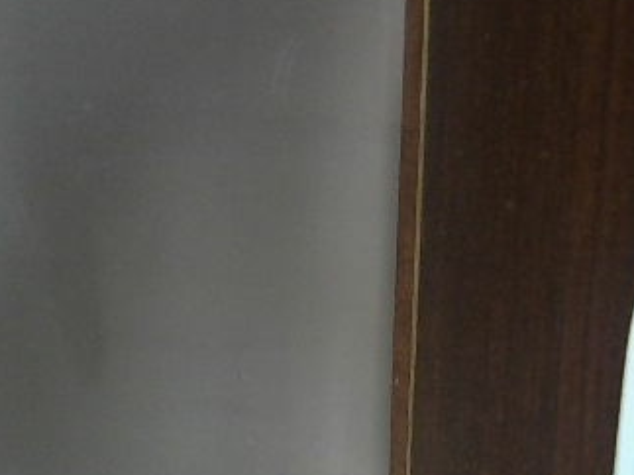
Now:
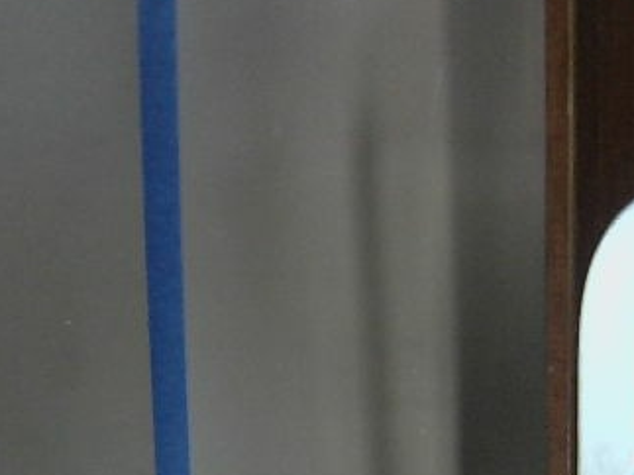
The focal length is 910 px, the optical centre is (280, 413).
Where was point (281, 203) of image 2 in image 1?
[93, 186]
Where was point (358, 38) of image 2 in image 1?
[187, 8]
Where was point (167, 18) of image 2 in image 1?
out of view
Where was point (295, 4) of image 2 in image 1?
out of view
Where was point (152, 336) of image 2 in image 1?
out of view
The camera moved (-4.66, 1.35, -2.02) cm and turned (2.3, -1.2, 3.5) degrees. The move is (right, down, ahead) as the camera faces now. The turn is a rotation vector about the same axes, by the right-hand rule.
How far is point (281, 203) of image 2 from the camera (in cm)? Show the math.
Match in image 1: (93, 186)
Lens distortion: small
Corrected for the turn = (93, 186) rotated by (-2.3, 1.2, -3.5) degrees = (102, 236)
Disparity in x = 102 - 281 = -179 px
Pixels from centre = 102 - 280 = -178 px
Depth = (focal length * move right - pixels from centre * move ahead) / disparity = (910 * (-4.66) - (-178) * (-2.02)) / (-179) = (-4240.6 - 359.56) / (-179) = -4600.16 / (-179) = 25.7 cm
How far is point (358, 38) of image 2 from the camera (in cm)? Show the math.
Match in image 1: (187, 8)
Lens distortion: small
Corrected for the turn = (187, 8) rotated by (-2.3, 1.2, -3.5) degrees = (185, 58)
Disparity in x = 185 - 358 = -173 px
Pixels from centre = 185 - 280 = -95 px
Depth = (focal length * move right - pixels from centre * move ahead) / disparity = (910 * (-4.66) - (-95) * (-2.02)) / (-173) = (-4240.6 - 191.9) / (-173) = -4432.5 / (-173) = 25.6 cm
